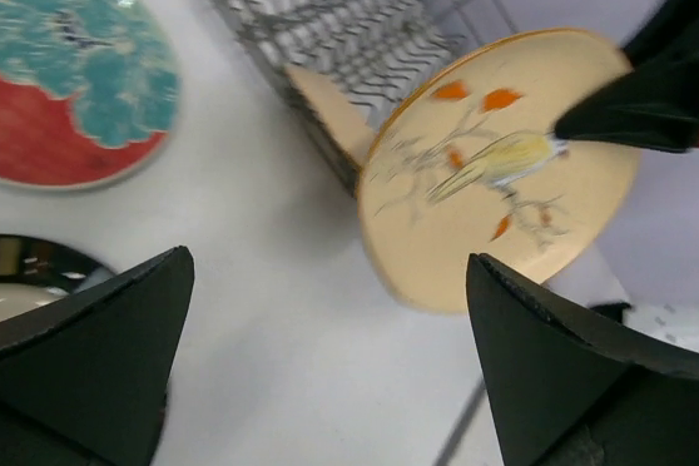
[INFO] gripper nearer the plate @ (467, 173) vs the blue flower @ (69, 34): the plate
